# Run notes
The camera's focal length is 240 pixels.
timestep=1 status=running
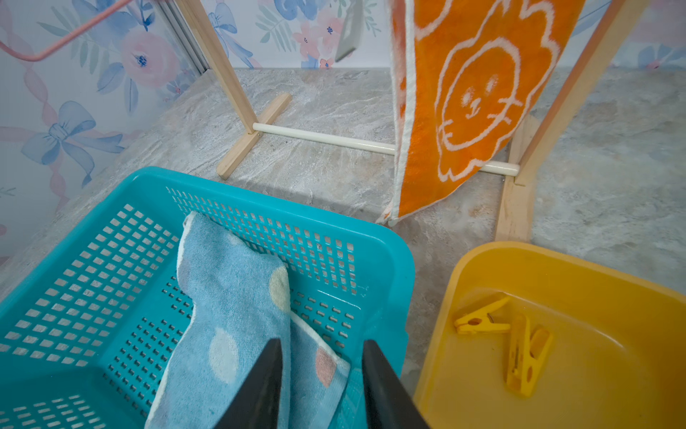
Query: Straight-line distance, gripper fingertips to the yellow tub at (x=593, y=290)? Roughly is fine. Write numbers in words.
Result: Nine inches
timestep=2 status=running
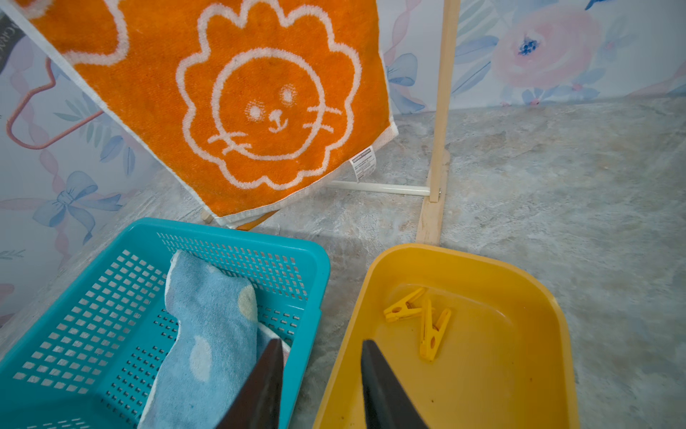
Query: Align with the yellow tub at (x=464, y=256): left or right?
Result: Right
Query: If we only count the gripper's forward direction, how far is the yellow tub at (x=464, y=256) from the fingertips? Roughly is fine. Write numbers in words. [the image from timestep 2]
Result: Six inches
